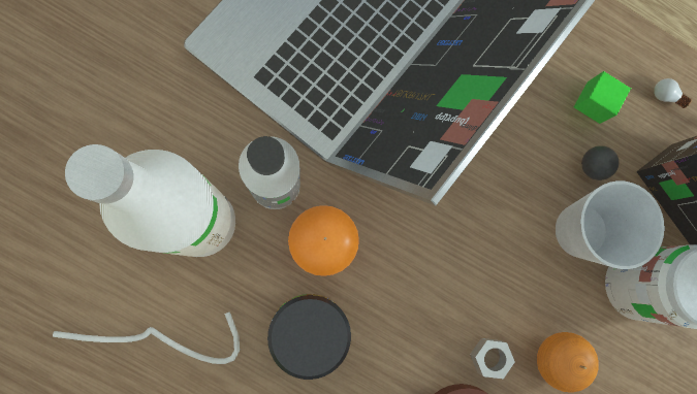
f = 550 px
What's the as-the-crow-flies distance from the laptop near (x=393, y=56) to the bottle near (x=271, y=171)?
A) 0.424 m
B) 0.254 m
B) 0.254 m
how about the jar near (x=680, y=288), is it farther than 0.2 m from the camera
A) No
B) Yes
B) Yes
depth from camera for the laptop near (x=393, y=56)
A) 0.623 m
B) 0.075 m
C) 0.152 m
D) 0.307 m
A) 0.623 m
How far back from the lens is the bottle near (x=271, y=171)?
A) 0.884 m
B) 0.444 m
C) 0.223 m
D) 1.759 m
B) 0.444 m
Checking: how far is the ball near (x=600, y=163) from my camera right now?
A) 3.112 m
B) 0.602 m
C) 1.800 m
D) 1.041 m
B) 0.602 m
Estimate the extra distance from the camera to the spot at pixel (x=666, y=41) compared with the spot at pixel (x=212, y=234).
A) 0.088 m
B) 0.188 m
B) 0.188 m
